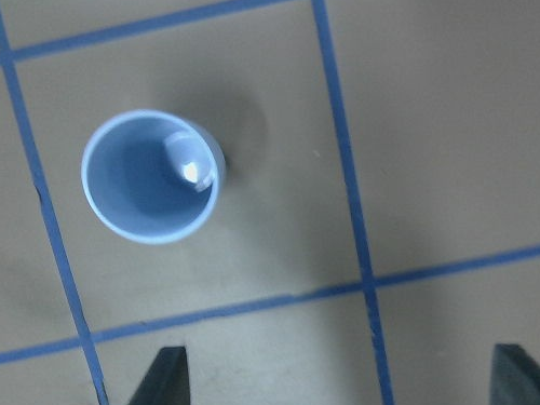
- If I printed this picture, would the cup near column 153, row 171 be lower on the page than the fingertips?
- No.
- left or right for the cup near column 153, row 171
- Should be left.
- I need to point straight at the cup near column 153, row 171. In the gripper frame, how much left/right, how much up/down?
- It's 133mm to the left and 40mm up in the gripper's frame.
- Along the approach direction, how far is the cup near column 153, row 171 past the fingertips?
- I'd say 245mm.
